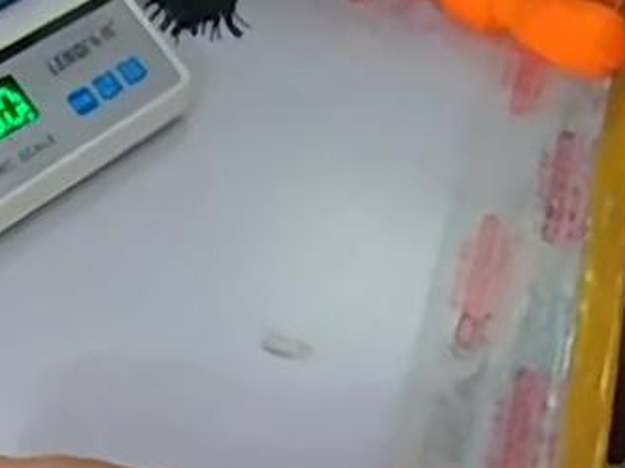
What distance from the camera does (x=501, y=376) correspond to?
19.05 inches

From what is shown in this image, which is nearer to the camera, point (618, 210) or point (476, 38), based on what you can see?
point (618, 210)

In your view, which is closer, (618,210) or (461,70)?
(618,210)

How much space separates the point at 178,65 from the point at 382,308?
0.543 feet

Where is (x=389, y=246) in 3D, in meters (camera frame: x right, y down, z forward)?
(0.037, 0.006, 0.526)

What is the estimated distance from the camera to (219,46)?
0.608 m

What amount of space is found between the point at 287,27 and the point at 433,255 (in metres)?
0.177

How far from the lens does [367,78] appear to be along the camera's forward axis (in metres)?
0.593

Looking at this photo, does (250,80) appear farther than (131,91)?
Yes

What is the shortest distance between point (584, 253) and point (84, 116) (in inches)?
9.89

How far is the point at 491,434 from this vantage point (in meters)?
0.466

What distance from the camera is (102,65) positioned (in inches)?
21.04

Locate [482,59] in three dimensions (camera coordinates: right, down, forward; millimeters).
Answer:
(94, -98, 610)

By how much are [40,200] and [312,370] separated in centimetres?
15.2

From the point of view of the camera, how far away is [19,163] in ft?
1.641

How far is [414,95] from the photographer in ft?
1.929

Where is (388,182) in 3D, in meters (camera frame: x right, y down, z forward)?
(0.037, -0.026, 0.542)

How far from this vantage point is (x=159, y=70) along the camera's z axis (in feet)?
1.784

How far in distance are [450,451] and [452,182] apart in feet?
0.474

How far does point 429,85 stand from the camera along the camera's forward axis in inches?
23.42

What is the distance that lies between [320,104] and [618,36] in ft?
0.556
